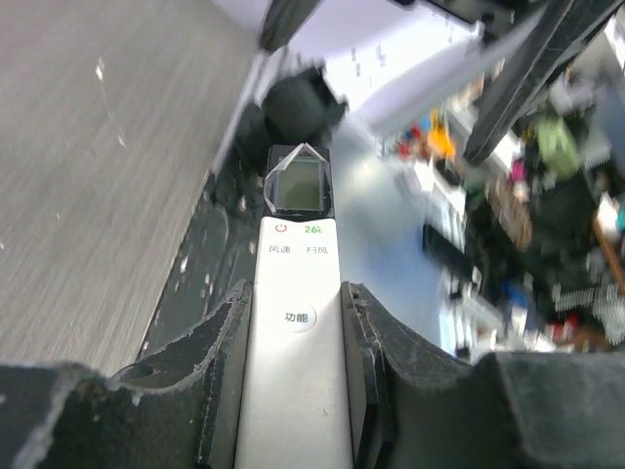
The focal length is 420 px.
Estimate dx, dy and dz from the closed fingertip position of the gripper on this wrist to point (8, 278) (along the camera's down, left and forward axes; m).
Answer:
(0.014, 0.223, 0.161)

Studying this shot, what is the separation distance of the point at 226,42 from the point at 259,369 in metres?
0.626

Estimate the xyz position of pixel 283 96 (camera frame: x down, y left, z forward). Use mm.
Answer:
(-146, 31, 446)

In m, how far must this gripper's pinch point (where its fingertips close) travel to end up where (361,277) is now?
0.484

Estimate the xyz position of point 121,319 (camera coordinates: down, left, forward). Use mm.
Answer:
(72, 162, 356)

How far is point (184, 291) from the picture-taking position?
0.409 metres

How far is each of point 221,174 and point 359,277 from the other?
253 millimetres

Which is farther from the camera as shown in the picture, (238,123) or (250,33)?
(250,33)

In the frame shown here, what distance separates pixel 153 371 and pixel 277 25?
0.442ft

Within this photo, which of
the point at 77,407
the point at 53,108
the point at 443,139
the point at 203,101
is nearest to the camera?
the point at 77,407

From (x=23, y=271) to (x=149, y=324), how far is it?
10.7 cm

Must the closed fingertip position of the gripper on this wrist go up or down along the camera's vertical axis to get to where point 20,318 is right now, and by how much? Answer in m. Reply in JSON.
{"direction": "down", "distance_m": 0.043}

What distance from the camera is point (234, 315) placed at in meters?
0.107

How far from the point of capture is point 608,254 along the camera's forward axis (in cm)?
248.1

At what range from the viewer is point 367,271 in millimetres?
642

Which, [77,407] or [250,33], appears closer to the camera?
[77,407]

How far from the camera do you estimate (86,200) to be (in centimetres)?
37.9

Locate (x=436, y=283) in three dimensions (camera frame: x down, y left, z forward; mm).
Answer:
(90, -227, 775)

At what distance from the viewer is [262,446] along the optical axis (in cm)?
10.2

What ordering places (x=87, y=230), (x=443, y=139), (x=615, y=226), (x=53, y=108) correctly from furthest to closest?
(x=615, y=226), (x=443, y=139), (x=53, y=108), (x=87, y=230)

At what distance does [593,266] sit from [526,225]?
1197 mm

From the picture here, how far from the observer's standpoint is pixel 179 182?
18.13 inches

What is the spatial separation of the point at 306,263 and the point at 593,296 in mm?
3343

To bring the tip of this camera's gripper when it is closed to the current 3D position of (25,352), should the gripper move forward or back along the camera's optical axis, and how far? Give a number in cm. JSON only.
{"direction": "forward", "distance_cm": 15.0}

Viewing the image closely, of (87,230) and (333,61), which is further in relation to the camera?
(333,61)

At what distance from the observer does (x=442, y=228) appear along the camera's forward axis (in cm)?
89.3

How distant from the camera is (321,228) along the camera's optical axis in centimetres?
15.7
